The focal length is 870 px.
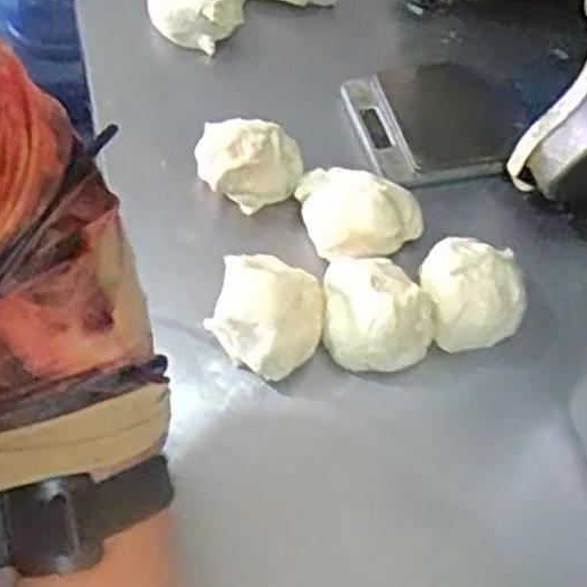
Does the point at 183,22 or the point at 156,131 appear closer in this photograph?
the point at 183,22

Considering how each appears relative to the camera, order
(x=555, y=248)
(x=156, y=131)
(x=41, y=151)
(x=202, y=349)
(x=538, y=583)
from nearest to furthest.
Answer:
(x=41, y=151) < (x=538, y=583) < (x=202, y=349) < (x=555, y=248) < (x=156, y=131)

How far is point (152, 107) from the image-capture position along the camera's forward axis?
928 millimetres

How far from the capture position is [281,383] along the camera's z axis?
0.534 metres

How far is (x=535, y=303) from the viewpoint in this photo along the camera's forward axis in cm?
59.1

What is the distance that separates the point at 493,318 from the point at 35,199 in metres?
0.307

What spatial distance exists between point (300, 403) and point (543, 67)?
0.364 metres

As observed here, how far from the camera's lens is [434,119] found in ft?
2.605

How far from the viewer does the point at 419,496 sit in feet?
1.699

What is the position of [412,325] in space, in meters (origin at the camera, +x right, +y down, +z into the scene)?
(0.069, 0.018, 0.519)

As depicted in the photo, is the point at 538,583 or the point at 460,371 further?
the point at 460,371

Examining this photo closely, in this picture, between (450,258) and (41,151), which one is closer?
(41,151)

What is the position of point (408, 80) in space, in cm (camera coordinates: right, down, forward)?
(10.3, -19.1, 77.7)

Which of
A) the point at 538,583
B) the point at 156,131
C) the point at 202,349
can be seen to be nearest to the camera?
the point at 538,583

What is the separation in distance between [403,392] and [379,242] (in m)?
0.100

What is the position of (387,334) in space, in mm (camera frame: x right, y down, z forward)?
(54, 23, 512)

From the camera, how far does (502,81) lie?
2.363 ft

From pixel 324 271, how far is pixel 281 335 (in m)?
0.085

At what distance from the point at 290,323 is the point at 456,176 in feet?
0.645

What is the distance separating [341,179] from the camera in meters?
0.579

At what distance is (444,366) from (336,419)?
0.253 feet

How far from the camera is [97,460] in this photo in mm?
334

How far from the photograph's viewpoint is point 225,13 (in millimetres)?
655
